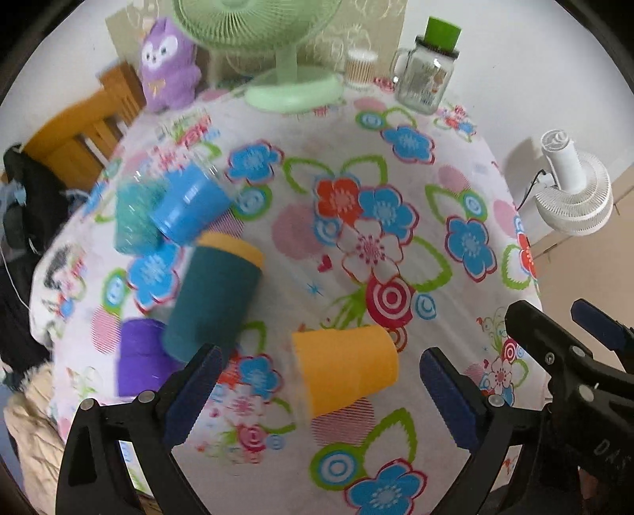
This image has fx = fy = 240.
For the purple cup located at (139,357) versus the blue cup located at (185,205), closer to the camera is the purple cup.
Between the flowered tablecloth located at (397,165) and the turquoise cup located at (132,222), the more distant from the lens is the flowered tablecloth.
In this image, the depth of the green fan located at (289,80) is roughly 311 mm.
From the orange cup located at (345,367) to the turquoise cup located at (132,222) it is 245 mm.
